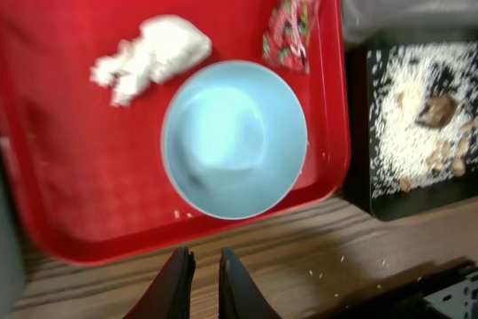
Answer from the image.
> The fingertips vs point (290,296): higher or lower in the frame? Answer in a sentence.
The fingertips are higher in the frame.
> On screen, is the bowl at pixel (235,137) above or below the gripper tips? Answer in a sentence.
In the shot, the bowl at pixel (235,137) is above the gripper tips.
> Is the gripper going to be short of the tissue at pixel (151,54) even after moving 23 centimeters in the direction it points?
No
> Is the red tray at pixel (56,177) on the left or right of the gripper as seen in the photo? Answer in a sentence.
From the hand's current position, the red tray at pixel (56,177) is to the left.
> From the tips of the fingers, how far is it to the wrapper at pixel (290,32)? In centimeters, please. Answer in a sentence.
The Euclidean distance from the gripper fingertips to the wrapper at pixel (290,32) is 24.2 centimeters.
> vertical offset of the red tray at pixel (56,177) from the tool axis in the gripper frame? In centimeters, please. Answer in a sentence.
The up/down offset of the red tray at pixel (56,177) from the tool axis, in the end effector's frame, is 3.8 centimeters down.
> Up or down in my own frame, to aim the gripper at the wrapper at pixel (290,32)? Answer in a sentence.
To aim directly at the wrapper at pixel (290,32), the end effector must shift, in its own frame, up.
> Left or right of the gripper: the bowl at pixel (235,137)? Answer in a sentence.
In this image, the bowl at pixel (235,137) sits on the gripper's right.
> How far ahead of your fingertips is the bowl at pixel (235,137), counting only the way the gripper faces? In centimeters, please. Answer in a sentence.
The forward distance from the fingertips along the approach axis to the bowl at pixel (235,137) is 17.5 centimeters.
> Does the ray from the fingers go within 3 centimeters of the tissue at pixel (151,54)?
No
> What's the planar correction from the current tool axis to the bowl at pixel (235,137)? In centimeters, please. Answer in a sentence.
In the gripper's own frame, pointing the fingers straight at the bowl at pixel (235,137) calls for a shift of 2.6 centimeters right and 2.5 centimeters down.
